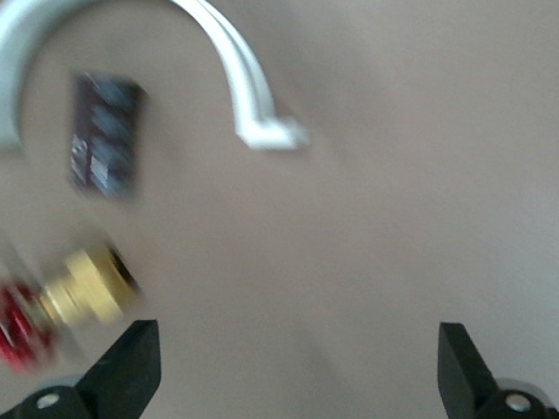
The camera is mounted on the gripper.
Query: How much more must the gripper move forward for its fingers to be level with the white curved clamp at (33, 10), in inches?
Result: 3.7
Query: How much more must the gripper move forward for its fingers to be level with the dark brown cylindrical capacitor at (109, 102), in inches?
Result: 3.5
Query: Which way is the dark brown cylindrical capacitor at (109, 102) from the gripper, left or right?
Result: left
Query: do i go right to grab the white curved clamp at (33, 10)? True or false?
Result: False
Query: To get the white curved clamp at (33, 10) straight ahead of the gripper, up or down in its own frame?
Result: up
